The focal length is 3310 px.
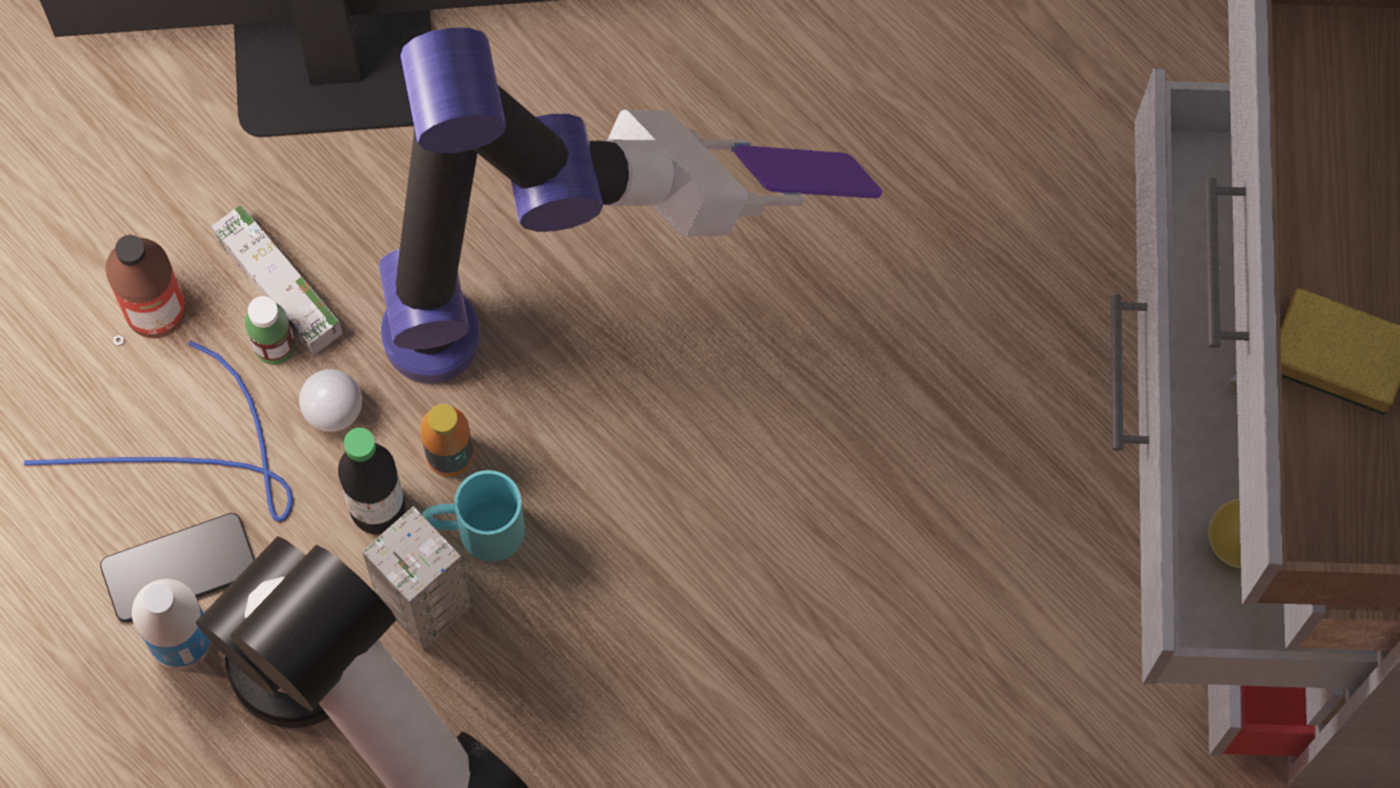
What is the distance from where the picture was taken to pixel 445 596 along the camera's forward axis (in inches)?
133.67

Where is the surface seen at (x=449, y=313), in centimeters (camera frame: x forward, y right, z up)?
(343.6, -26.0, 8.4)

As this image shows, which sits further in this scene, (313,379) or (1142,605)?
(313,379)

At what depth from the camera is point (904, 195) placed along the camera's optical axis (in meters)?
3.662

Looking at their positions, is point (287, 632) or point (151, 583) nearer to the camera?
point (287, 632)

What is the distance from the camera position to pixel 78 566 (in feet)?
11.537

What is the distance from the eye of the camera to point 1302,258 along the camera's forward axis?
9.757 feet

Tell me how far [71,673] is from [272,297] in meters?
0.454

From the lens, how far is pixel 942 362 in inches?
141.77

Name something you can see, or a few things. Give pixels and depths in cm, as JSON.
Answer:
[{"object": "bottle", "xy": [170, 624], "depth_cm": 335.8}, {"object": "mug", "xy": [485, 516], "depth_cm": 353.5}]

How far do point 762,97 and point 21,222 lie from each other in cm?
83.0

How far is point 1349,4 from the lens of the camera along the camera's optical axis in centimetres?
304.9

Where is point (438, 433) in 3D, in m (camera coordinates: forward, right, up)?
(3.445, -0.272, -0.041)

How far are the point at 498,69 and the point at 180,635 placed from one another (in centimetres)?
75.7

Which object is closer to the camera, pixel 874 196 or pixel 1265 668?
pixel 1265 668

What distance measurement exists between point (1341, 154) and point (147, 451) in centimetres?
132.9

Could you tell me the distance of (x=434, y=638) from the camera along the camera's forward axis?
349.3 cm

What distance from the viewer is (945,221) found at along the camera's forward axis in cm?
365.3
